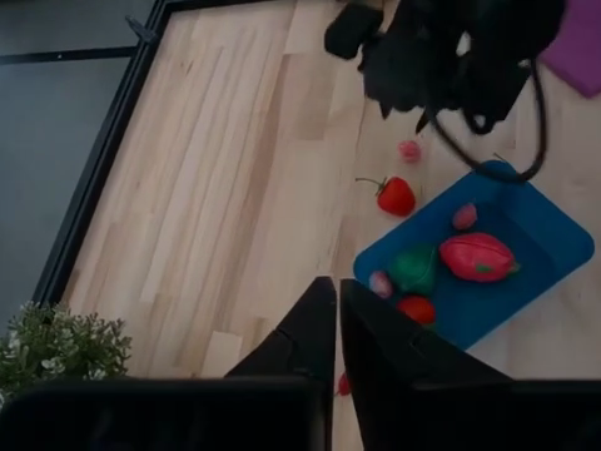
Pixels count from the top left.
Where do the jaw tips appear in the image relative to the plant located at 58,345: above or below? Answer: above
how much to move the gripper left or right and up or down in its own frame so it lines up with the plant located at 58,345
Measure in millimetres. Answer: 216 millimetres to the left, 154 millimetres down
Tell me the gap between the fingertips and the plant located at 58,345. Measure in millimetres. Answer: about 327 millimetres
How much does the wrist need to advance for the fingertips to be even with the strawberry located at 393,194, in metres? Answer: about 0.352 metres
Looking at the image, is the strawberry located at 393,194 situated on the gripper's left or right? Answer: right
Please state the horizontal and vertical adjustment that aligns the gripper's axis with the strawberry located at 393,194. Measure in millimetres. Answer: 97 millimetres to the right, 65 millimetres down
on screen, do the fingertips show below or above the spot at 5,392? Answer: above
